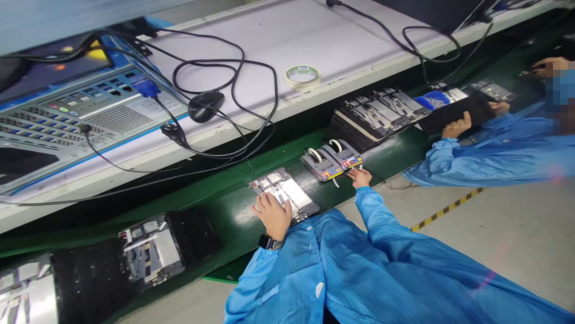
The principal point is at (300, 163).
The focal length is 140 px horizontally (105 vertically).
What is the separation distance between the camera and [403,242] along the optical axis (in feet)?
1.022

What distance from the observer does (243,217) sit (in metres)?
0.685

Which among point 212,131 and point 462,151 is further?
point 462,151

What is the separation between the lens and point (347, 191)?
71.5 centimetres

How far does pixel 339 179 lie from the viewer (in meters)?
0.725

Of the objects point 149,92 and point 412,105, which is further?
point 412,105

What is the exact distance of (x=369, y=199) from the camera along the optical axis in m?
0.477

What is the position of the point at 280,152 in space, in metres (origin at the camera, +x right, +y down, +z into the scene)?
(-0.115, -0.081, 0.797)

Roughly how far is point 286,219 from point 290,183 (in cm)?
15.4

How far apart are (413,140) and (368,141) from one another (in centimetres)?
41.4

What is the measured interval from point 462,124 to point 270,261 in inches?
41.06

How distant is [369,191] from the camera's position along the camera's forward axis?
50.3 cm

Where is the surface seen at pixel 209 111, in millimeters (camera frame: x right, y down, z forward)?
(-215, -160, 331)

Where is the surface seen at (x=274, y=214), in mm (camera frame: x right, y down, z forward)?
(-80, 206, 428)

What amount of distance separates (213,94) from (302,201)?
47.0 centimetres

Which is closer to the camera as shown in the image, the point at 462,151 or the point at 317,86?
the point at 317,86

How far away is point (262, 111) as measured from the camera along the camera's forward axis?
0.338m

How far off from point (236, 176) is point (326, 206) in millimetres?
498

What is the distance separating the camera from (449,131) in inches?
27.20

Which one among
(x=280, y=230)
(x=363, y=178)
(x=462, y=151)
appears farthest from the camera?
(x=462, y=151)

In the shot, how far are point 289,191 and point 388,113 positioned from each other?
0.540 metres

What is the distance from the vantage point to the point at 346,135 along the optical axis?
63.7 cm

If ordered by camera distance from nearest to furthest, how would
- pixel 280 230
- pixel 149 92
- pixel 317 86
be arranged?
pixel 149 92, pixel 317 86, pixel 280 230
